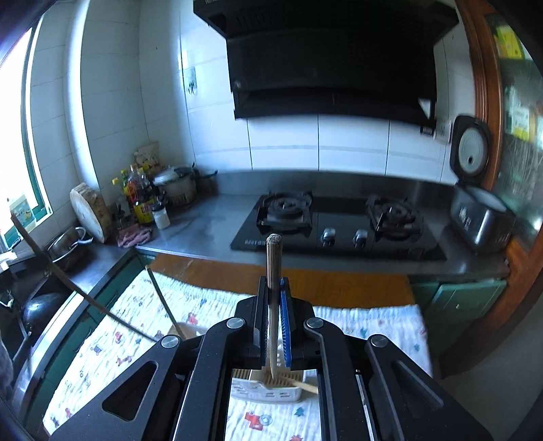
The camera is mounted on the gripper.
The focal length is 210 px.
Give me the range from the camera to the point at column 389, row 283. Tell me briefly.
The estimated depth of the point at column 389, row 283 from the camera is 0.47 m.
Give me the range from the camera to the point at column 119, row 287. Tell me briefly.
The estimated depth of the point at column 119, row 287 from the camera is 0.66 m.
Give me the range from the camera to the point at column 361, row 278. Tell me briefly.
The estimated depth of the point at column 361, row 278 from the camera is 0.50 m.
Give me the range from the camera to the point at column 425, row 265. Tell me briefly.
The estimated depth of the point at column 425, row 265 from the camera is 0.52 m.
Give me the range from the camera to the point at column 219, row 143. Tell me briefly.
The estimated depth of the point at column 219, row 143 from the camera is 0.98 m.
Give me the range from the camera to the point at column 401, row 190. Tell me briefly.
The estimated depth of the point at column 401, row 190 from the camera is 0.86 m.
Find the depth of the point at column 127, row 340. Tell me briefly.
The camera sees the point at column 127, row 340 at a depth of 0.36 m.
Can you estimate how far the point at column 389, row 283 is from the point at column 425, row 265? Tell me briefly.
The point at column 425, row 265 and the point at column 389, row 283 are 0.18 m apart.
